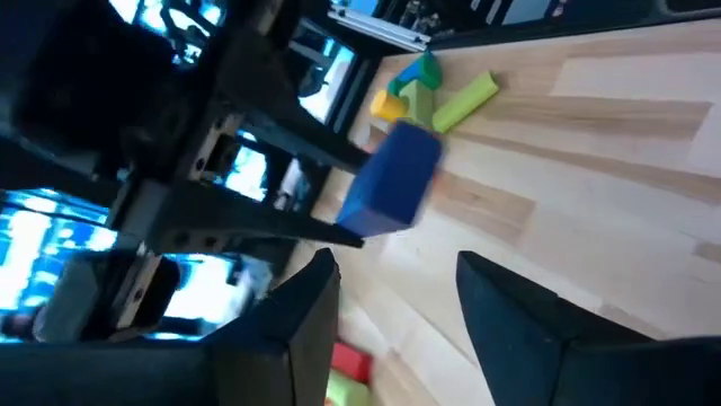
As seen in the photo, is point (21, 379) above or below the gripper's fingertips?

Point (21, 379) appears below the gripper's fingertips in the photo.

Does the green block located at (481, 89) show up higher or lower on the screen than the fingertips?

The green block located at (481, 89) is higher in the photo.

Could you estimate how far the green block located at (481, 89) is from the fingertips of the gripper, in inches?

The fingertips are 11.6 inches from the green block located at (481, 89).

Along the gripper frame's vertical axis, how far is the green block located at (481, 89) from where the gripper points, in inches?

In gripper coordinates, the vertical correction needed to align with the green block located at (481, 89) is 1.6 inches up.

